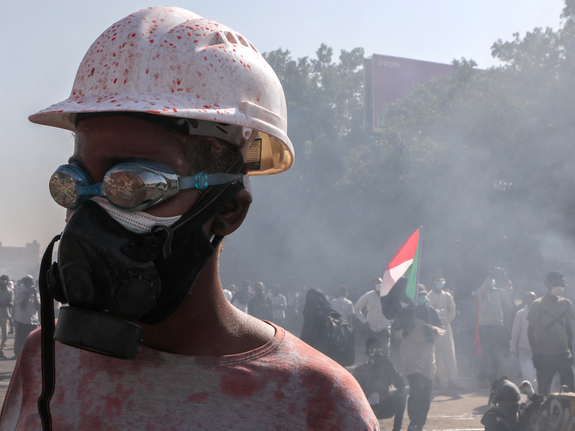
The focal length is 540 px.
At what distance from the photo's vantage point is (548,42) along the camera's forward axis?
16.2 meters

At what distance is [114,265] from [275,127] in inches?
21.4

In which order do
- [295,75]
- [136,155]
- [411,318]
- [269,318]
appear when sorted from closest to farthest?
[136,155], [411,318], [269,318], [295,75]

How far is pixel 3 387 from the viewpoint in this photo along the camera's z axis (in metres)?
8.47

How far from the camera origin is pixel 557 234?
15143 millimetres

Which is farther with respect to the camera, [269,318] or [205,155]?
[269,318]

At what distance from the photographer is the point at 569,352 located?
734cm

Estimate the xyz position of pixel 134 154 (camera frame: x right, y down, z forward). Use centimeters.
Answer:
(-34, -14, 120)

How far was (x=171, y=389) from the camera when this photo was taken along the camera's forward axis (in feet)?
3.91

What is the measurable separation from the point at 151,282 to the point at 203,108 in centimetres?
41

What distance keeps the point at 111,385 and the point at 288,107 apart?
37.4m

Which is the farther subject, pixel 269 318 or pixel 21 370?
pixel 269 318

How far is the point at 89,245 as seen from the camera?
1154 mm

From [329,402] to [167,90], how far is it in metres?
0.81

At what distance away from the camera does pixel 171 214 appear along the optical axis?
1224 millimetres

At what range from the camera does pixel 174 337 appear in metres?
1.30

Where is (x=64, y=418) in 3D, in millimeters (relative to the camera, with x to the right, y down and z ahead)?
(-474, 430, 1152)

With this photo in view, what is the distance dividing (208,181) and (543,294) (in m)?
16.3

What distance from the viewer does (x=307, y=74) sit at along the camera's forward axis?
37.6 meters

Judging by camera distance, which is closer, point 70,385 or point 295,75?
point 70,385

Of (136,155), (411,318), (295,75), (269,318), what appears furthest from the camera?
(295,75)

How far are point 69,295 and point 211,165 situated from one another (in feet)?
1.42

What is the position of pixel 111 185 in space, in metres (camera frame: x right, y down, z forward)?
(-0.38, -0.07, 1.17)
